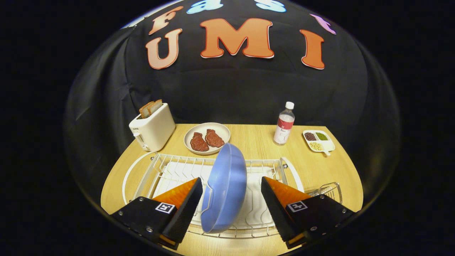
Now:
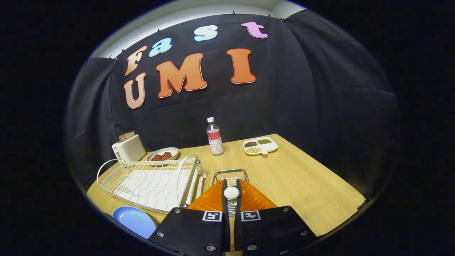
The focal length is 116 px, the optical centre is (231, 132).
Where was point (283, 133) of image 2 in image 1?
[327, 126]
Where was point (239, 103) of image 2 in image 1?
[303, 86]
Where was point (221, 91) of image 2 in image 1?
[287, 67]
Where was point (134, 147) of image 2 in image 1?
[162, 123]
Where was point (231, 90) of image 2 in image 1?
[299, 70]
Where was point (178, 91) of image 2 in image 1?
[233, 53]
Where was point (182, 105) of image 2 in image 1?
[234, 71]
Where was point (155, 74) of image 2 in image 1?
[197, 30]
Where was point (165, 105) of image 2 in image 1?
[209, 67]
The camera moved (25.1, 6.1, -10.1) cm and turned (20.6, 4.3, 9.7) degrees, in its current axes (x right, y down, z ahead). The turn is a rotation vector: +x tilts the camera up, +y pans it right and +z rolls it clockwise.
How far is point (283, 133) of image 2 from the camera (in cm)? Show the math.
In image 1: (327, 126)
Lens distortion: too large to triangulate
Depth ≈ 72.5 cm
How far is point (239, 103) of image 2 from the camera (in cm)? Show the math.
In image 1: (303, 86)
Lens distortion: too large to triangulate
Depth ≈ 67.8 cm
